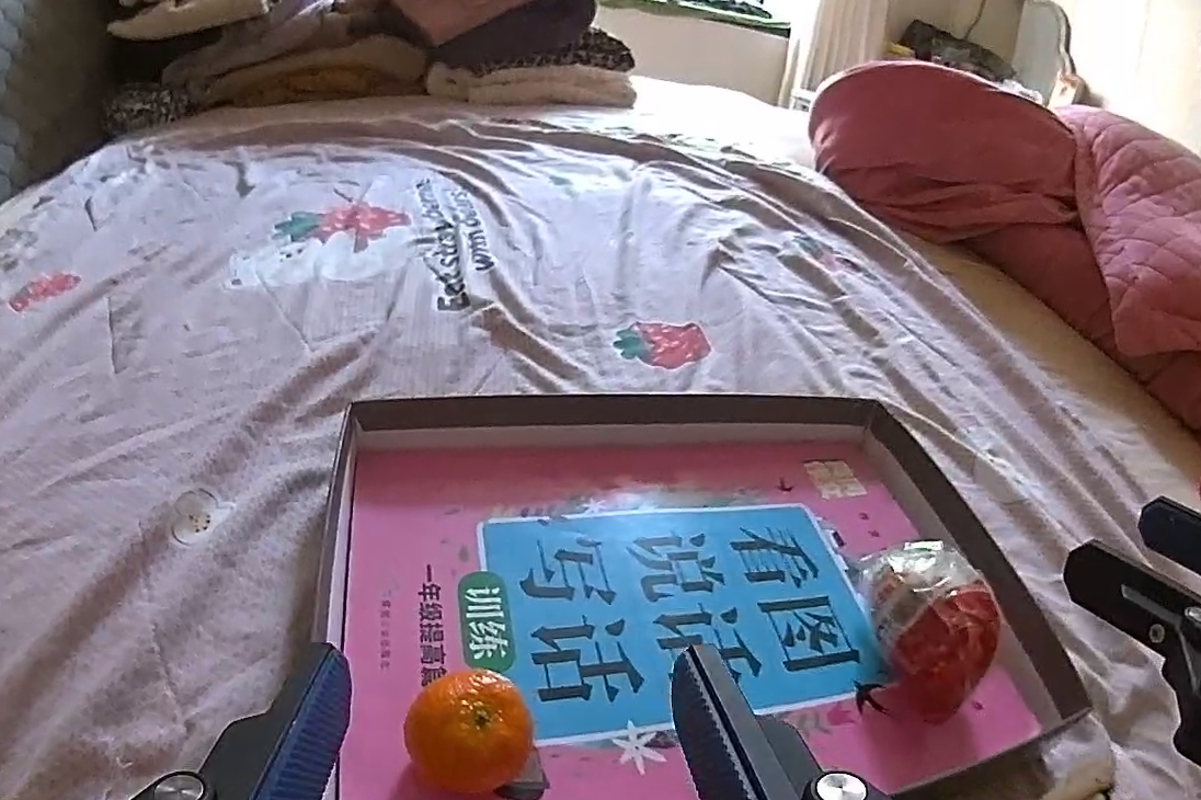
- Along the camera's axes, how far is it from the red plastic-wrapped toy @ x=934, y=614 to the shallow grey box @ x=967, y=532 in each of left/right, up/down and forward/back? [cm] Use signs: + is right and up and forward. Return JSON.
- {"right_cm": 7.0, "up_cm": 2.5, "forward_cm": 7.1}
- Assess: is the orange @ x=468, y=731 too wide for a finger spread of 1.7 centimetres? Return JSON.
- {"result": true}
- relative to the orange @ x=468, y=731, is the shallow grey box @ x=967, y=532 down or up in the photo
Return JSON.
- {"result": "up"}
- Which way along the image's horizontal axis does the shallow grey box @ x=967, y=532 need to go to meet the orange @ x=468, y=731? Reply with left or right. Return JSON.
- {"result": "left"}
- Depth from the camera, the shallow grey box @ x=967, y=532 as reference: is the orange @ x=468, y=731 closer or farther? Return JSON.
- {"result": "closer"}
